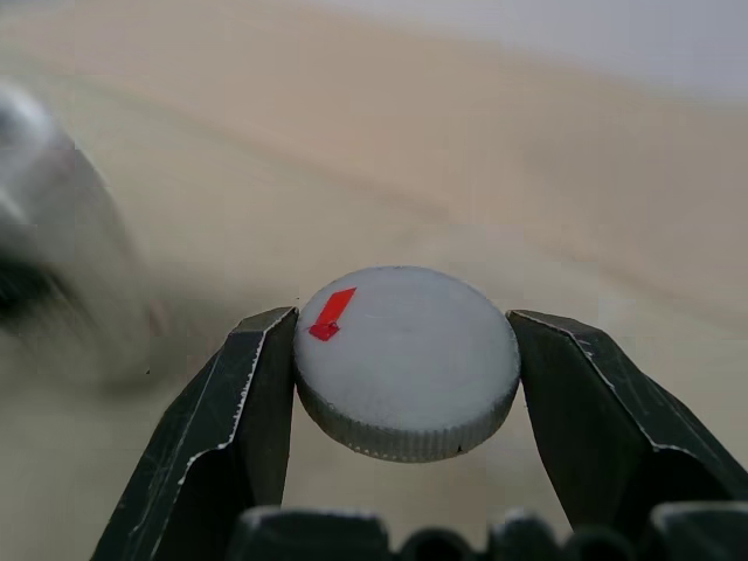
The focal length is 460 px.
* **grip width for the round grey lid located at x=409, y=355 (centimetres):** 4.3
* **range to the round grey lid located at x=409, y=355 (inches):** 3.5
